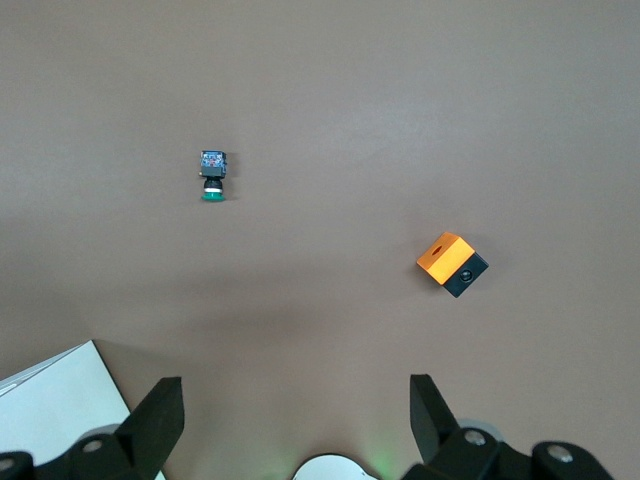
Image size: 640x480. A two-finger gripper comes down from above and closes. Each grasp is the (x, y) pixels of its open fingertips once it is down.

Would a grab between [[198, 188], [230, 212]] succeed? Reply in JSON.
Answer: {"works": false, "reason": "slips"}

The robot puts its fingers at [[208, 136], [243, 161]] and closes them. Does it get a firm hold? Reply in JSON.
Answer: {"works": false, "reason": "slips"}

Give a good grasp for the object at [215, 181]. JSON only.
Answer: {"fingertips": [[199, 174], [233, 176]]}

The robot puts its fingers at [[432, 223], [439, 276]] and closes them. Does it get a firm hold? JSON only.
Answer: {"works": false, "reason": "finger_hits_object"}

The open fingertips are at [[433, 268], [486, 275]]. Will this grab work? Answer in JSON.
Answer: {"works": false, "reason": "finger_hits_object"}

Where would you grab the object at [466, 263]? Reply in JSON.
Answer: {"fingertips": [[435, 287], [474, 247]]}

